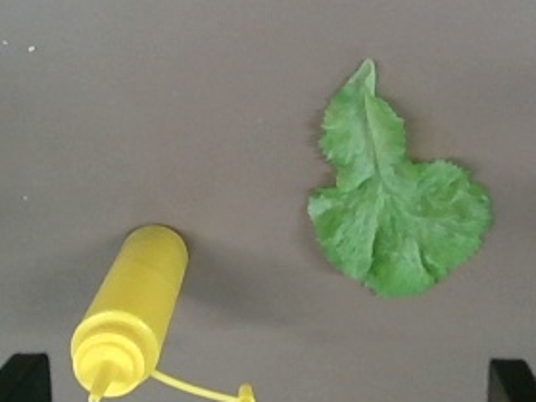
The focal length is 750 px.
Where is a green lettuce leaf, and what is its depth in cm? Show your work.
Pixel: (400, 222)
Edge pixels: (322, 130), (449, 272)
Apparent size = √((449 - 322)² + (272 - 130)²) = 191 px
Real size ≈ 14.1 cm
Depth = focal length · real size / apparent size = 750 · 14.1 / 191 = 55.4 cm
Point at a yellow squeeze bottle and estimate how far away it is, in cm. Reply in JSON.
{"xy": [121, 331], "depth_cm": 38.3}
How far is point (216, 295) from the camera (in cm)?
54.8
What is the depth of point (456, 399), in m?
0.573
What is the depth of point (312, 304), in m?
0.552
